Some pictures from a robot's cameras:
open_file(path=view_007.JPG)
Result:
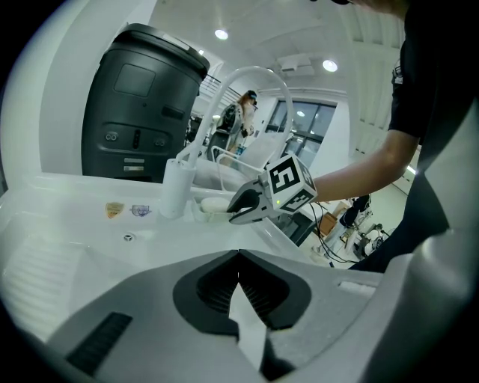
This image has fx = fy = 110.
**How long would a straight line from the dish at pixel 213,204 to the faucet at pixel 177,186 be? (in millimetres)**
Around 110 millimeters.

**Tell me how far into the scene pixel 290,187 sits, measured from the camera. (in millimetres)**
Around 168 millimeters.

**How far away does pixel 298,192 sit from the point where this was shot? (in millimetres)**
Around 160 millimeters.

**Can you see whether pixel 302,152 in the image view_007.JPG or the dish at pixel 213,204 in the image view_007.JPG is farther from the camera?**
Pixel 302,152 in the image view_007.JPG.

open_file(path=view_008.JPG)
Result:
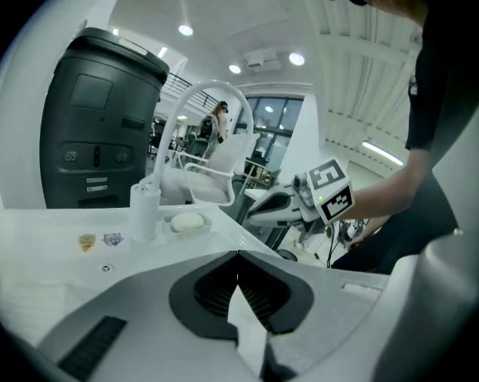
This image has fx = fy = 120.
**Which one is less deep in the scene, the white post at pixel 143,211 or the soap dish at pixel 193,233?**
The white post.

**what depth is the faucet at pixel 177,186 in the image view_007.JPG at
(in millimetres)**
Around 188 millimeters.

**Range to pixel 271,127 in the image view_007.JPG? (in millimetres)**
Around 5672 millimeters.

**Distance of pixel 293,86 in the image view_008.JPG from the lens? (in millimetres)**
Around 3689 millimeters.

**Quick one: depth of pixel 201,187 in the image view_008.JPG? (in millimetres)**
Around 719 millimeters.

